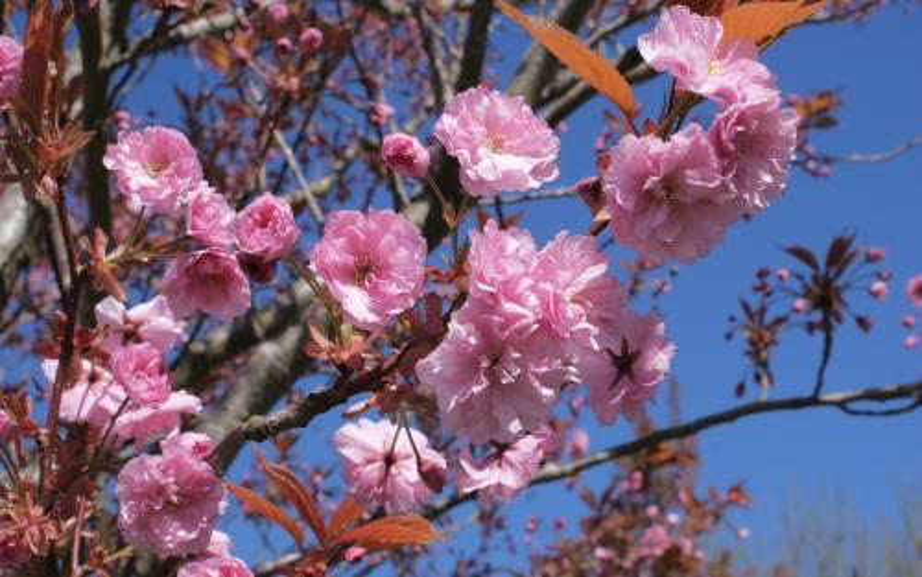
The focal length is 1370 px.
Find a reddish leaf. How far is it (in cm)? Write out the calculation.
Position in the image: (391, 533)
Edges: (338, 539), (434, 529)
Apparent span = √((434 - 338)² + (539 - 529)²) = 97 px
True span ≈ 3.9 cm
Distance = focal length · true span / apparent span = 1370 · 3.9 / 97 = 55.1 cm
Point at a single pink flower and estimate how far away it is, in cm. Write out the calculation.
Position in the image: (493, 375)
Edges: (419, 362), (561, 384)
Apparent span = √((561 - 419)² + (384 - 362)²) = 144 px
True span ≈ 4.9 cm
Distance = focal length · true span / apparent span = 1370 · 4.9 / 144 = 46.6 cm
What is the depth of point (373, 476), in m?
0.61
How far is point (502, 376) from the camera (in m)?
0.46
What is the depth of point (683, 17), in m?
0.47
